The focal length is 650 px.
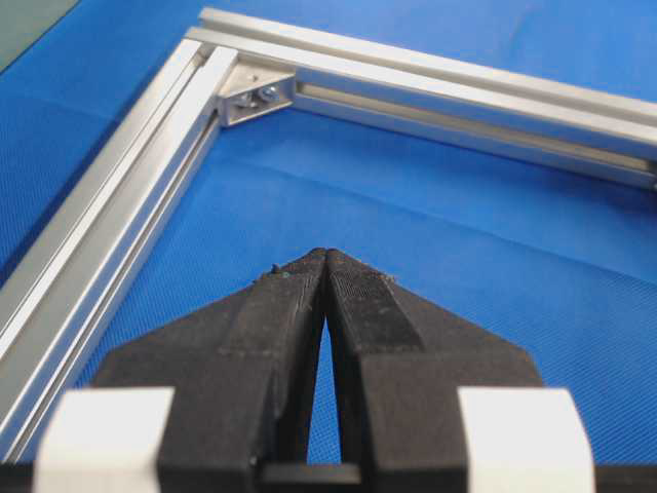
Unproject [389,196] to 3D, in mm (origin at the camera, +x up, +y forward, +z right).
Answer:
(21, 306, 34)

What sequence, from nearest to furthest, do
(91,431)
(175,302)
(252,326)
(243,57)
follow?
(91,431) < (252,326) < (175,302) < (243,57)

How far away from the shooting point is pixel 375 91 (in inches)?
12.82

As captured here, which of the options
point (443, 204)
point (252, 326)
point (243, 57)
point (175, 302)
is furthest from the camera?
point (243, 57)

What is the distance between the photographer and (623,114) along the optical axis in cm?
31.2

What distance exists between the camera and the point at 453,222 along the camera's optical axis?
0.297 meters

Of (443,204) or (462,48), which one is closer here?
(443,204)

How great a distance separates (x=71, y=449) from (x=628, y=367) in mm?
242

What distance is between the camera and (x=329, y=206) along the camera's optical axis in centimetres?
29.9

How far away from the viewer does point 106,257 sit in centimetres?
24.9

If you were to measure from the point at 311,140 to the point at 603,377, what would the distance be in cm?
17.1

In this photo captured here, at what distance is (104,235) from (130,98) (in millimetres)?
112

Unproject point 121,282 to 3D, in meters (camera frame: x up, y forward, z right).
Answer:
(-0.016, 0.258, -0.077)

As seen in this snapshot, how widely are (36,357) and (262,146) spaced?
15.0 centimetres

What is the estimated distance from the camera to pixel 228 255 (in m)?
0.279

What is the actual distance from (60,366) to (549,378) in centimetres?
18.1

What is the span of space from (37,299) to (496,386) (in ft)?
0.672

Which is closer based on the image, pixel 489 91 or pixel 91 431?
pixel 91 431

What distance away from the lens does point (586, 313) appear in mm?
269

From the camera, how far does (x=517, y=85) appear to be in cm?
31.8

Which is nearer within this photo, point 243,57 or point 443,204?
point 443,204

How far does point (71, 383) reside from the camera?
0.236 meters

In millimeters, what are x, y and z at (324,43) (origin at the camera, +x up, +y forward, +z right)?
(103, 338, 4)
